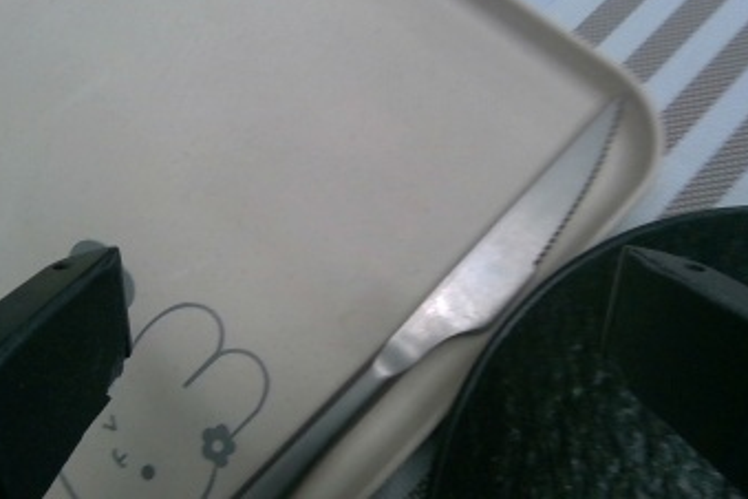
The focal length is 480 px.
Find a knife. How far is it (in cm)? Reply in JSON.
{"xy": [486, 279], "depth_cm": 16.2}
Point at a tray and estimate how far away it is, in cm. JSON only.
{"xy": [283, 129], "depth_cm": 18.6}
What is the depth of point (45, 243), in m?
0.178
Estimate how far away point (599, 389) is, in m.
0.135
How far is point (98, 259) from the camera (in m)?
0.083
